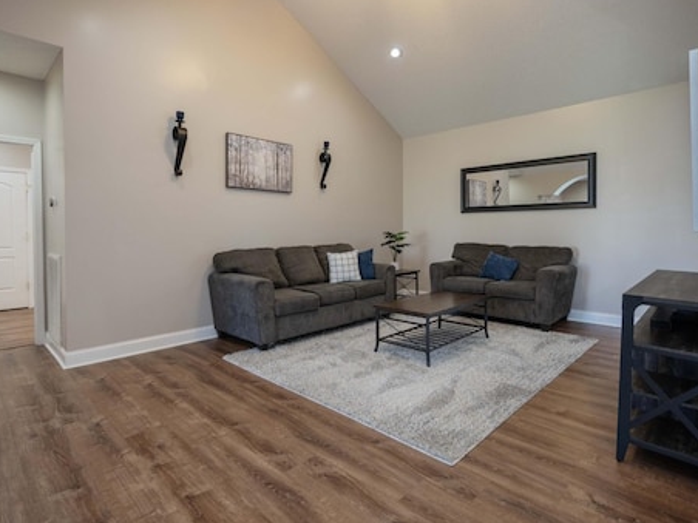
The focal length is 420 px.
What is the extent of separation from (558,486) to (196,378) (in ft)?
7.64

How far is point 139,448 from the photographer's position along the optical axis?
2.13 meters

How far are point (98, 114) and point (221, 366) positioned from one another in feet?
7.47

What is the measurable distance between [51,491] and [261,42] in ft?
14.0

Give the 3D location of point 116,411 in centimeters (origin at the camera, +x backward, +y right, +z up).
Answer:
(-253, -140, -89)

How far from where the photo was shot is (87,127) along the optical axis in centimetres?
326

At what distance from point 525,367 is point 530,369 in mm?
35

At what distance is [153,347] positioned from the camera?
3.73 m

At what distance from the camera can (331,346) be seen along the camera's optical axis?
3.78 metres

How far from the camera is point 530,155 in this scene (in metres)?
5.15

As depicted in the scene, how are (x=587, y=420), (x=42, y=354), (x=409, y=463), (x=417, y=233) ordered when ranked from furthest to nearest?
(x=417, y=233) → (x=42, y=354) → (x=587, y=420) → (x=409, y=463)

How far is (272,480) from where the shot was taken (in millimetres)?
1874

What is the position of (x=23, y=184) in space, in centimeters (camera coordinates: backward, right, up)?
(-568, -455, 109)

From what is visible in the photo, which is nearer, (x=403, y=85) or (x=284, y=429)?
(x=284, y=429)

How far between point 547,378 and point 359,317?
6.33 ft

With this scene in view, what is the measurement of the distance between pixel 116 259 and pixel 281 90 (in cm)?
255

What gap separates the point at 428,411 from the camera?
2.52m

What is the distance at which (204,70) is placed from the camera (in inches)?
155

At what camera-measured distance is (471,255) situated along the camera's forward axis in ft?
17.8

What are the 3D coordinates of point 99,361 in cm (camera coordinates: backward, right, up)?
(-339, -202, -80)

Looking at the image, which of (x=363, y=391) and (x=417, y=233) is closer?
(x=363, y=391)

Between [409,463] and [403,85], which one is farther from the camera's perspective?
[403,85]

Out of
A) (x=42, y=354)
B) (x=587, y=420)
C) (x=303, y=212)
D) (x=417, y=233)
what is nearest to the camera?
(x=587, y=420)
